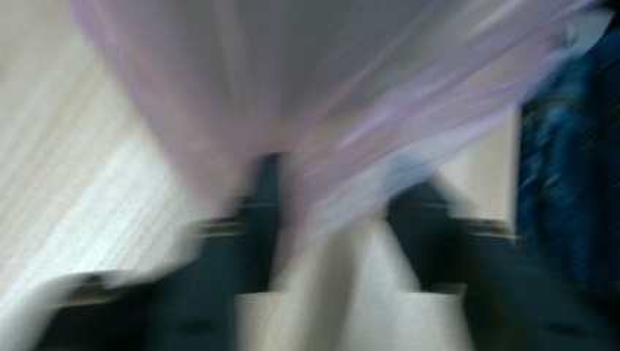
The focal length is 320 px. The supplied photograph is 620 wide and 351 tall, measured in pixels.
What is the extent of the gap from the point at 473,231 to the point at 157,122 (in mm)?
131

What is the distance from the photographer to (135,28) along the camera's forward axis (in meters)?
0.165

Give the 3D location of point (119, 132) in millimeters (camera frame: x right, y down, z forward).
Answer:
(-86, -19, 143)

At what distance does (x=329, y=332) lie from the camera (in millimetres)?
114

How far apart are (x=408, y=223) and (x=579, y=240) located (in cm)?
14.3

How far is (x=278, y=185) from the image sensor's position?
0.084 metres

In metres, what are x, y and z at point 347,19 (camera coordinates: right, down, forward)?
(0.023, -0.092, 0.186)

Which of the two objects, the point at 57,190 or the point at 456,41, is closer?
the point at 57,190

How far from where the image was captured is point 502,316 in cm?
5.3

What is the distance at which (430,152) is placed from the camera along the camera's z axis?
147 millimetres

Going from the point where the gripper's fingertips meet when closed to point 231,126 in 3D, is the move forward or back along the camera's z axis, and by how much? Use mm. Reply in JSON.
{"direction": "forward", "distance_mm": 28}

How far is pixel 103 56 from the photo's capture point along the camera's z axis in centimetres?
16.3

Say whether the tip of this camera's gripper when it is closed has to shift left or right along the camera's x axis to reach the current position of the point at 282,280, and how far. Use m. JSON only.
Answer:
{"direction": "left", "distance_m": 0.020}

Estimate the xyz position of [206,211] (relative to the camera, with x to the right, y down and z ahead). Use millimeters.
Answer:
(-41, 15, 128)

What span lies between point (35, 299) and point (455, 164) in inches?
6.81

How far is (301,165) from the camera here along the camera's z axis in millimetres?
127

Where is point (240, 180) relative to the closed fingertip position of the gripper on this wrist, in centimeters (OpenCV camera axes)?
(-3.8, -0.4, 1.5)

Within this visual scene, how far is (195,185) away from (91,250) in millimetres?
45

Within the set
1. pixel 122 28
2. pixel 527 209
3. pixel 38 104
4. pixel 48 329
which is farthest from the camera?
pixel 527 209

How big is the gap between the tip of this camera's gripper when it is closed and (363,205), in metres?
0.013

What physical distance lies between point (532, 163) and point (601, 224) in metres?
0.049

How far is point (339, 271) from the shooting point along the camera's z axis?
12.3cm

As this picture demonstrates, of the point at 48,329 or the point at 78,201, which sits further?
the point at 78,201

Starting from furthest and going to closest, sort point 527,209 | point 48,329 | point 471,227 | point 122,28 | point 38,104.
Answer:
1. point 527,209
2. point 122,28
3. point 38,104
4. point 471,227
5. point 48,329

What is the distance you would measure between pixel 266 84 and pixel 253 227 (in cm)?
10.0

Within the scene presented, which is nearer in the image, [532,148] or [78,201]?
[78,201]

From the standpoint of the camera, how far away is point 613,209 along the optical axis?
0.158 metres
